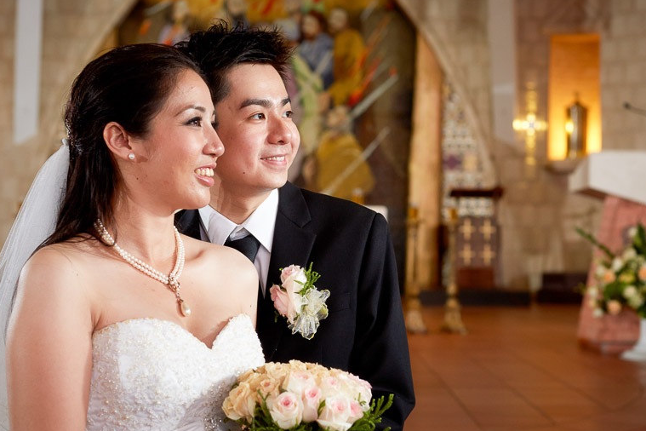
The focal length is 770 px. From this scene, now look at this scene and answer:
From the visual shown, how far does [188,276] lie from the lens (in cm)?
185

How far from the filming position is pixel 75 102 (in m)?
1.79

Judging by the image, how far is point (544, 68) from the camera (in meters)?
12.2

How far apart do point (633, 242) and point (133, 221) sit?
5430 millimetres

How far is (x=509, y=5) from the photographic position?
11826 mm

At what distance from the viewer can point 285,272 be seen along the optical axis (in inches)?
76.2

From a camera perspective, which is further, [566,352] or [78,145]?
[566,352]

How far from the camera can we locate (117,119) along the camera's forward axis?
5.62ft

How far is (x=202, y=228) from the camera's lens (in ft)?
7.41

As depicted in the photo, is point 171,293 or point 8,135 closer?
point 171,293

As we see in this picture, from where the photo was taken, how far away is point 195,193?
5.59 feet

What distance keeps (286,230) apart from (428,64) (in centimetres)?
1057

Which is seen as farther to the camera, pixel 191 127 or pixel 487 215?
pixel 487 215

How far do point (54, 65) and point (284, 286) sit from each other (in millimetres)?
11056

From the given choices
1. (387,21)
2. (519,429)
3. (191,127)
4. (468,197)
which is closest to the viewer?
(191,127)

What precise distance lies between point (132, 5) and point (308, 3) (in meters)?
2.73

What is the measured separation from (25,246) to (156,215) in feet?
1.18

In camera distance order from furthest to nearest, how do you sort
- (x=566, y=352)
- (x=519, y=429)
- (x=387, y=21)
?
(x=387, y=21), (x=566, y=352), (x=519, y=429)

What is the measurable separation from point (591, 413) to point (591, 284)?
8.58 feet

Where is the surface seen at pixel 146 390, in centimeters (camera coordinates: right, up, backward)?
(-38, -38, -167)

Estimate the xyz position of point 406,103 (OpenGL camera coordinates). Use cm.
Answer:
(132, 176, -1223)

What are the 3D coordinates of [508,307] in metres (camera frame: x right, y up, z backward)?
(2.54, -1.25, -10.51)

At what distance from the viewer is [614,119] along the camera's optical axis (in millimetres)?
11819
